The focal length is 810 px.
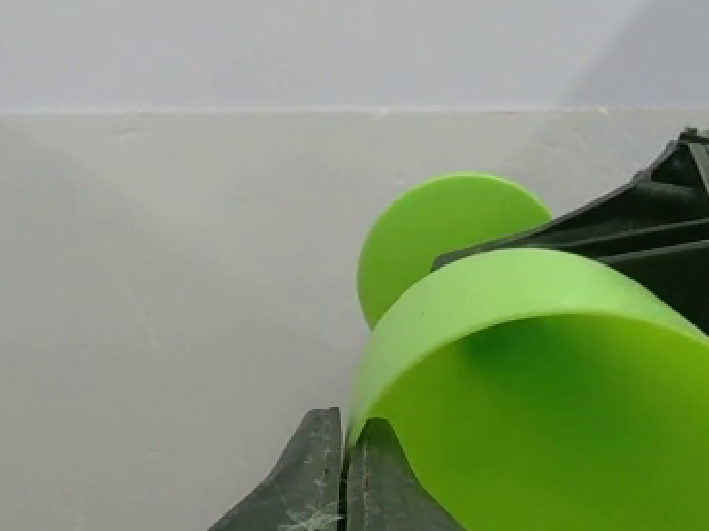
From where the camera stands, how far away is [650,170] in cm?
27.2

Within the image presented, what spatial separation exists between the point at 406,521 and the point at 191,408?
52.8 cm

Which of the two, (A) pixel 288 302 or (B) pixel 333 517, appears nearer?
(B) pixel 333 517

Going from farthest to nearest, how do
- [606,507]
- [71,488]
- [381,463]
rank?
[71,488]
[606,507]
[381,463]

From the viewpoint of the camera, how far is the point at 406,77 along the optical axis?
26.25 inches

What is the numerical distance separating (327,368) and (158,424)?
0.450 feet

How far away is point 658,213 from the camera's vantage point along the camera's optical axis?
0.26 m

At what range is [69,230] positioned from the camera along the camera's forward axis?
57.0 centimetres

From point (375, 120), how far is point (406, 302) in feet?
1.67

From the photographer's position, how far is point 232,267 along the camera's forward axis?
0.61 metres

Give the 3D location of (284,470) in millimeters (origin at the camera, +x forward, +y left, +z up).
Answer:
(111, 10, -28)

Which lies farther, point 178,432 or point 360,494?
point 178,432

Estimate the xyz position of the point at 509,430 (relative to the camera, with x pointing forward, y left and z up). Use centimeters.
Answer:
(16.5, -3.2, -3.4)

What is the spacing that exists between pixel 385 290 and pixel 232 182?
35.4 centimetres

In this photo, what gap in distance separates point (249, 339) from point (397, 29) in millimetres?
274

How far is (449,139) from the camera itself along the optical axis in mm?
679

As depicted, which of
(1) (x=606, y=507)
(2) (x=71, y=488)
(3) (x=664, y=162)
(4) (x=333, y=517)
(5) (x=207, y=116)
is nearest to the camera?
(4) (x=333, y=517)

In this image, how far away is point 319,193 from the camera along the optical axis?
0.64 meters

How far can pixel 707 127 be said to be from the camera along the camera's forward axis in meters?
0.78

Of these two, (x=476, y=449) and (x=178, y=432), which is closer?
(x=476, y=449)

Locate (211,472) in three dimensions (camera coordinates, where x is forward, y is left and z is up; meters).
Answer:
(0.602, 0.108, -0.156)

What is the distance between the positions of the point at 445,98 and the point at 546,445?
1.791 ft

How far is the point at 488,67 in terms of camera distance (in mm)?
694
